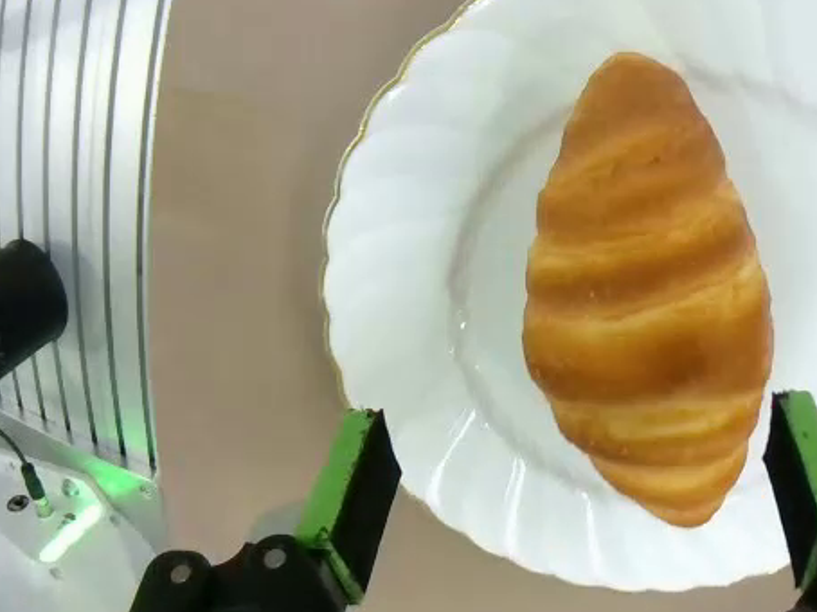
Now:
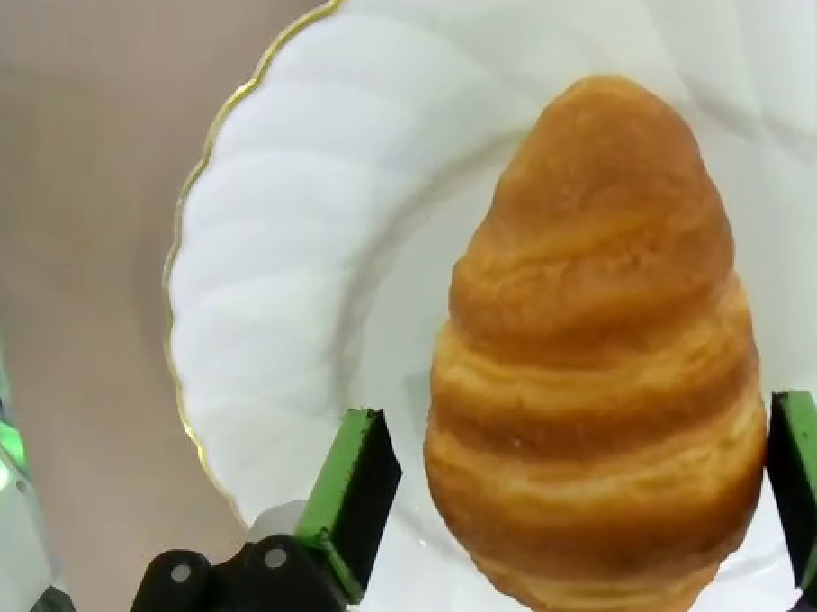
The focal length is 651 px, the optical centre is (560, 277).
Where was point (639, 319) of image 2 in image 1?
[663, 196]
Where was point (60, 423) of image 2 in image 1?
[199, 391]
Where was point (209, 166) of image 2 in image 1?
[364, 139]
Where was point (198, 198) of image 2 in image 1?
[354, 162]
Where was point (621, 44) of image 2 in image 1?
[635, 37]
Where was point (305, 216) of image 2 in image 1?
[430, 173]
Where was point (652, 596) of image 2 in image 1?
[700, 424]
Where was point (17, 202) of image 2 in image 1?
[182, 195]
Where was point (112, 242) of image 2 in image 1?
[268, 218]
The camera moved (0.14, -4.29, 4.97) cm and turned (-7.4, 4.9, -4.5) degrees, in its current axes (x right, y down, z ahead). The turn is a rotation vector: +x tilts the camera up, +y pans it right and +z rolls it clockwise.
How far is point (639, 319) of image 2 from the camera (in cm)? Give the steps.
In image 1: (663, 196)
Lens distortion: small
With the camera's turn undone = (663, 196) rotated by (7.4, -4.9, 4.5) degrees = (618, 116)
Disparity in y = 116 − 319 = -203 px
Pixels from centre = 116 − 277 = -161 px
Depth = (focal length × move down − pixels from centre × move ahead) / disparity = (651 × (-4.29) − (-161) × 4.97) / (-203) = (-2792.79 − (-800.17)) / (-203) = -1992.62 / (-203) = 9.8 cm
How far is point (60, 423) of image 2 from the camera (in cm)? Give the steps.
In image 1: (199, 391)
Lens distortion: too large to triangulate
Depth ≈ 16.1 cm
